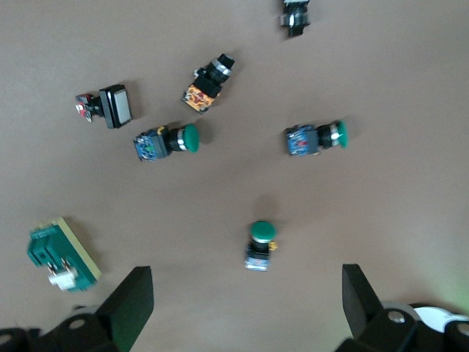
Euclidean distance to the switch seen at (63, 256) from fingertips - 43.9 cm
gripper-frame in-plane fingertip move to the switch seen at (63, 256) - 29.2 cm left, then 12.9 cm down
